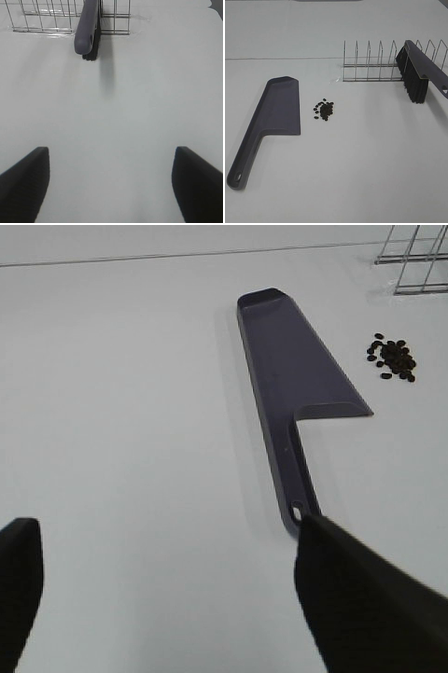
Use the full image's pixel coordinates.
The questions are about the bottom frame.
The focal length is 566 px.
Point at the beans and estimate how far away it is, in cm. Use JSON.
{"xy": [391, 358], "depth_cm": 59.1}
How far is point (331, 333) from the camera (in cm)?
62.7
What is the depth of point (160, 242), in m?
0.773
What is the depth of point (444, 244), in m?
0.764
